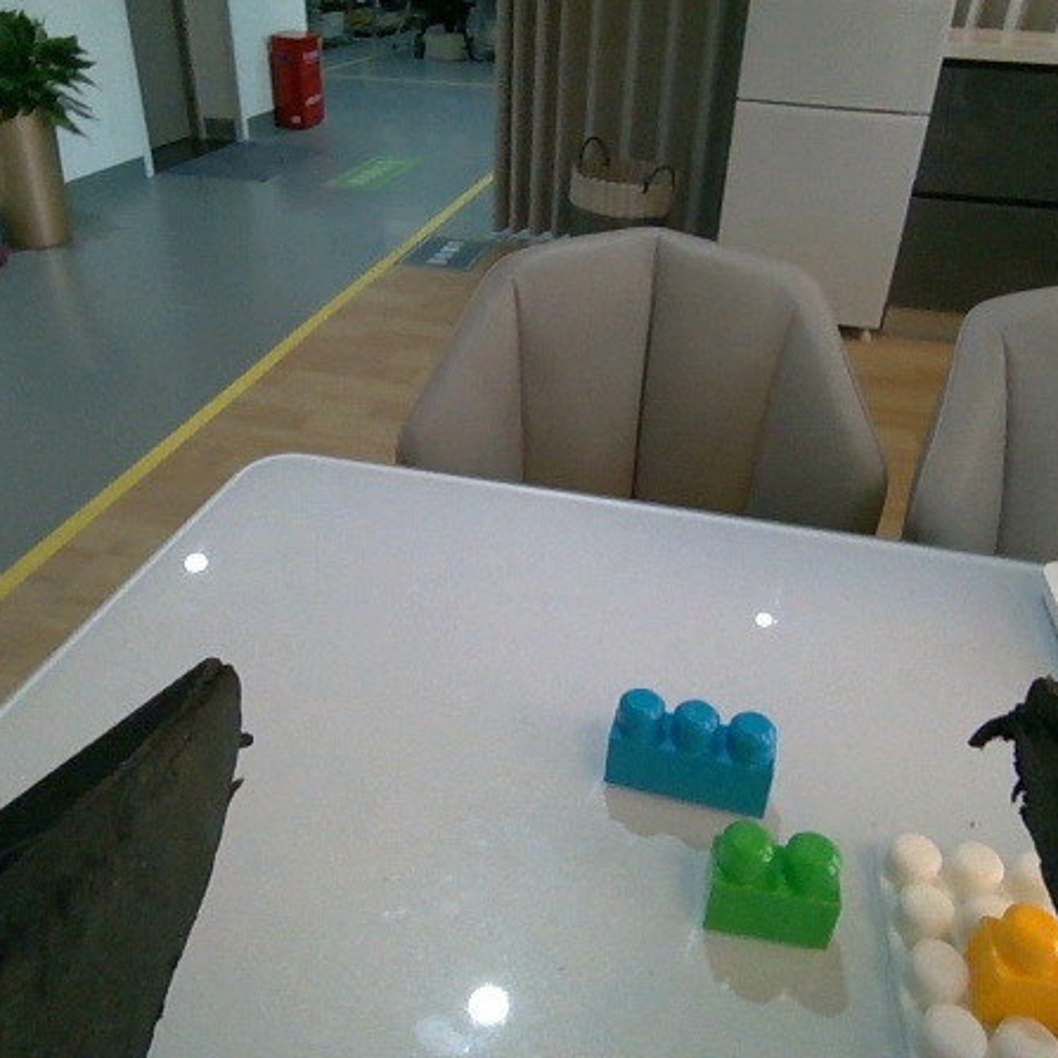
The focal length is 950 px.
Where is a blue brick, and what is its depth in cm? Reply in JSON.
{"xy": [687, 756], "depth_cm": 53.7}
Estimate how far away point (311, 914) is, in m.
0.491
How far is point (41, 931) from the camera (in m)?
0.067
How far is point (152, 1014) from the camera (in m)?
0.085
